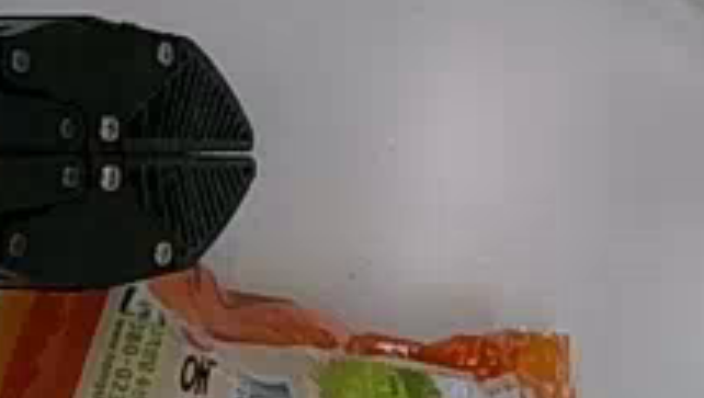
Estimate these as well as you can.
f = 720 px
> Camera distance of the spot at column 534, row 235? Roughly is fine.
approximately 15 inches
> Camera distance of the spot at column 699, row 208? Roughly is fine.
approximately 18 inches
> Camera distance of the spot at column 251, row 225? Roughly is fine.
approximately 11 inches
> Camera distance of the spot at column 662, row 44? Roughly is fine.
approximately 19 inches
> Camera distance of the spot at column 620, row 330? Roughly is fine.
approximately 15 inches
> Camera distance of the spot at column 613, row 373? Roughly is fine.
approximately 15 inches
